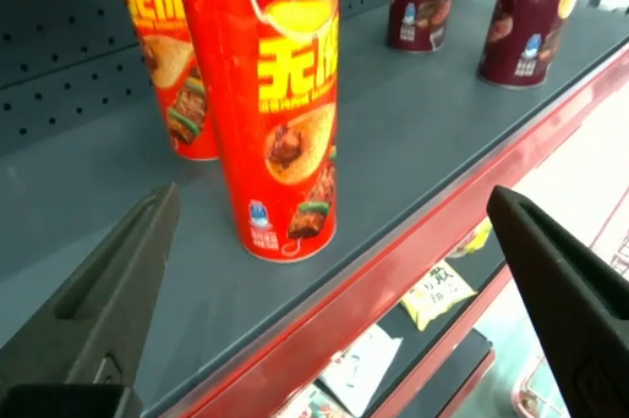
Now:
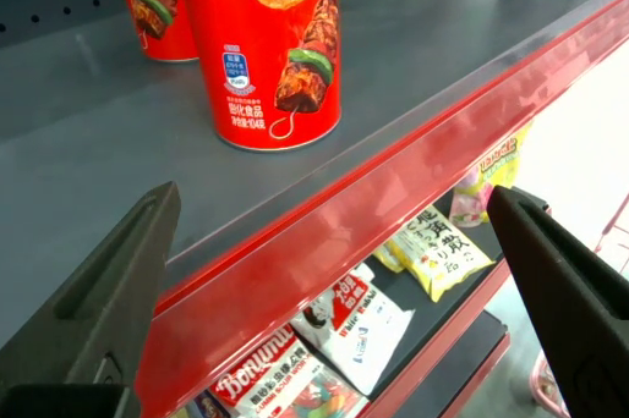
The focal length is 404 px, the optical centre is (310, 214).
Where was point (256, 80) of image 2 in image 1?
[273, 221]
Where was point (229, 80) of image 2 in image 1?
[253, 219]
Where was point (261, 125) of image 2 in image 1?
[275, 246]
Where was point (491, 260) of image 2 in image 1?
[473, 291]
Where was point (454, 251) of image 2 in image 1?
[440, 282]
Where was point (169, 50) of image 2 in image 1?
[196, 152]
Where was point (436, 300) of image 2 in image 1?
[422, 328]
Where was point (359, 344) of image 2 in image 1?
[351, 370]
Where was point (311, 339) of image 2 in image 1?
hidden
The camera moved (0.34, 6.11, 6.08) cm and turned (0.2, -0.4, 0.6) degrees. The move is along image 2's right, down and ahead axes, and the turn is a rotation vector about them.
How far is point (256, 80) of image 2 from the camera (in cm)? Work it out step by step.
Match in image 1: (273, 221)
Lens distortion: small
Without the rotation = (273, 221) rotated by (-0.2, 0.4, -0.6) degrees = (276, 223)
Parallax in y = 223 − 80 = 143 px
Pixels from centre = 223 − 214 = 9 px
Depth = (focal length × move down − pixels from centre × move ahead) / parallax = (404 × 6.11 − 9 × 6.08) / 143 = (2468.44 − 54.72) / 143 = 2413.72 / 143 = 16.9 cm
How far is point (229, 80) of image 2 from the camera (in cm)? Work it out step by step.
Match in image 1: (253, 219)
Lens distortion: small
Without the rotation = (253, 219) rotated by (-0.2, 0.4, -0.6) degrees = (256, 221)
Parallax in y = 221 − 80 = 141 px
Pixels from centre = 221 − 214 = 7 px
Depth = (focal length × move down − pixels from centre × move ahead) / parallax = (404 × 6.11 − 7 × 6.08) / 141 = (2468.44 − 42.56) / 141 = 2425.88 / 141 = 17.2 cm
